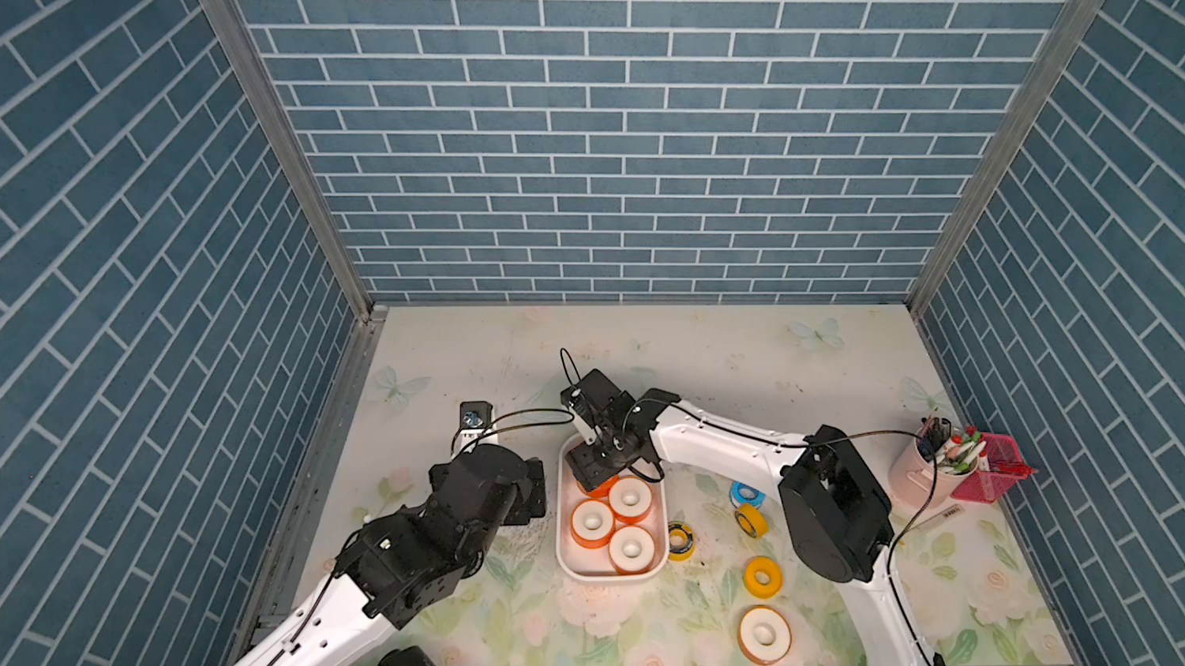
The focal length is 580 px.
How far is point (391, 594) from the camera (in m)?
0.47
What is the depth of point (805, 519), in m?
0.53
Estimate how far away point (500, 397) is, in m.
1.09
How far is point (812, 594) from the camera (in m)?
0.86
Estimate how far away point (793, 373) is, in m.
1.13
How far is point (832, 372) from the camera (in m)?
1.14
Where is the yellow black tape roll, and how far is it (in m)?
(680, 536), 0.908 m
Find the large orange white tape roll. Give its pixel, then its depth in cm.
(592, 521), 91.9 cm
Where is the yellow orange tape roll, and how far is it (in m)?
(762, 577), 0.874 m
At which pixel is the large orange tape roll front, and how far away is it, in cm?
(765, 637), 82.0 cm
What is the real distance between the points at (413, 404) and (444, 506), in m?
0.59
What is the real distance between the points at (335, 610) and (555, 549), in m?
0.40
